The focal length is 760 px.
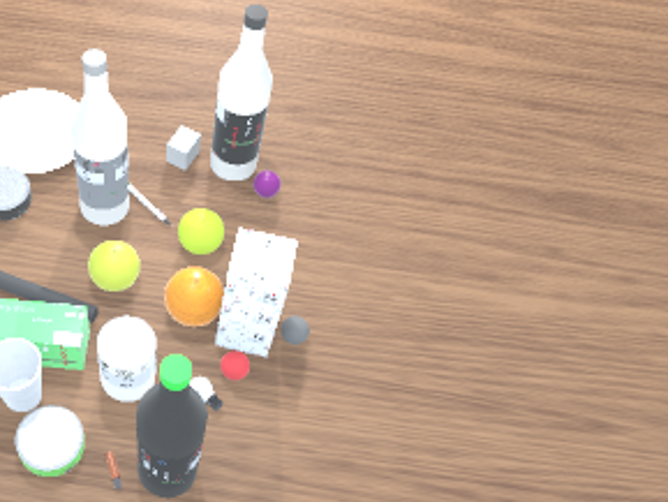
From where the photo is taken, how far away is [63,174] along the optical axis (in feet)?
3.796

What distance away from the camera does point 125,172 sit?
1.062 m

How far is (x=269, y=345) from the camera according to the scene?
40.51 inches

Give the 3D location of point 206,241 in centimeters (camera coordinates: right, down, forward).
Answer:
(-18.3, -1.3, 108.6)

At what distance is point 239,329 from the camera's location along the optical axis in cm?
100.4

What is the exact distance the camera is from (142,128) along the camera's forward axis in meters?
1.242

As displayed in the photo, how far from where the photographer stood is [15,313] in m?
0.931

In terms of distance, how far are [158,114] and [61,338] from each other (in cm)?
48.6

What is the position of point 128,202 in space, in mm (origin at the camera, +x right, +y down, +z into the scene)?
(-313, -75, 1131)

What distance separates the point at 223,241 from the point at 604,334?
22.27 inches

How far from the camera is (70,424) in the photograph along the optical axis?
0.907 m

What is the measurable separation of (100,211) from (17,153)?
0.653 feet

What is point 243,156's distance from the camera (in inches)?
46.19
